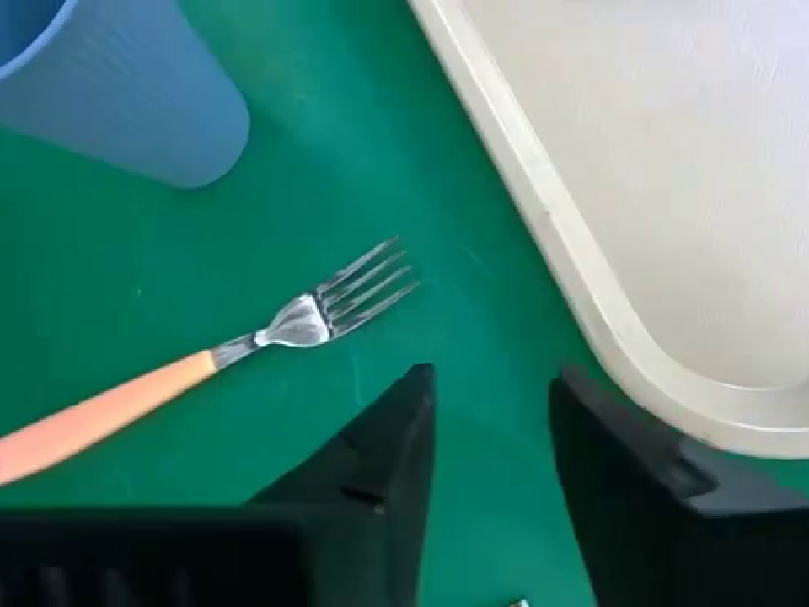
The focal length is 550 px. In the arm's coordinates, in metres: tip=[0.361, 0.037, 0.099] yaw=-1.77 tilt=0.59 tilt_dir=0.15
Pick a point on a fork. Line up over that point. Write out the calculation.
Fork: at (344, 302)
Spot straight below the gripper: (541, 403)
Gap right in the picture: about -0.081 m
Gap up in the picture: about 0.043 m
Picture right, in the arm's axes = (cos(yaw), sin(yaw)) = (cos(-1.77), sin(-1.77)) = (-0.198, -0.980)
Picture up, in the arm's axes = (-sin(yaw), cos(yaw)) = (0.980, -0.198)
Move = gap right * picture right + gap up * picture up = -0.081 * (-0.198, -0.980) + 0.043 * (0.980, -0.198) = (0.058, 0.071) m
Goal = tip + move = (0.361, 0.037) + (0.058, 0.071) = (0.419, 0.108) m
Distance to move = sqrt(0.058^2 + 0.071^2) = 0.092 m
Lined up already (within 0.02 m)? 0.092 >= 0.02, so no
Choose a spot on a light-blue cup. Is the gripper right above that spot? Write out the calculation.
Light-blue cup: at (90, 73)
Spot straight below the gripper: (541, 403)
Gap right in the picture: about -0.121 m
Gap up in the picture: about 0.094 m
Picture right, in the arm's axes = (cos(yaw), sin(yaw)) = (cos(-1.77), sin(-1.77)) = (-0.198, -0.980)
Picture up, in the arm's axes = (-sin(yaw), cos(yaw)) = (0.980, -0.198)
Move = gap right * picture right + gap up * picture up = -0.121 * (-0.198, -0.980) + 0.094 * (0.980, -0.198) = (0.116, 0.100) m
Goal = tip + move = (0.361, 0.037) + (0.116, 0.100) = (0.477, 0.137) m
Distance to move = sqrt(0.116^2 + 0.100^2) = 0.153 m
Lined up (within 0.02 m)? 0.153 >= 0.02, so no
